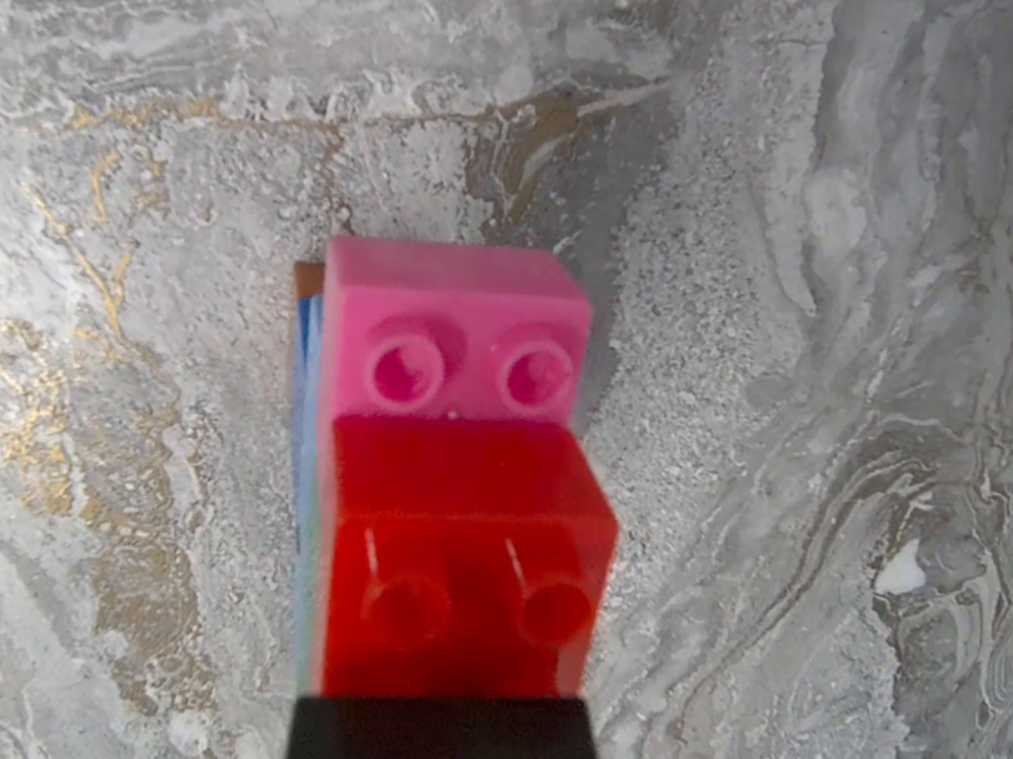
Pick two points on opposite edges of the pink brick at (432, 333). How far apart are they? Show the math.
Physical span ≈ 3.4 cm
Opposite edges: (322, 329), (587, 339)
Span in pixels = √((587 − 322)² + (339 − 329)²) = 265 px
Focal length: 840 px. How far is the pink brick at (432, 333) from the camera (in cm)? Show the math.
Depth = focal length × physical span / span in pixels = 840 × 3.4 / 265 = 10.8 cm
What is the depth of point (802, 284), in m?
0.226
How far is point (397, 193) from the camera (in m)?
0.192
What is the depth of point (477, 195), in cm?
19.6
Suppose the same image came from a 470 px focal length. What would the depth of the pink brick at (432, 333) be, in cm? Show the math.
Depth = focal length × physical span / span in pixels = 470 × 3.4 / 265 = 6.0 cm
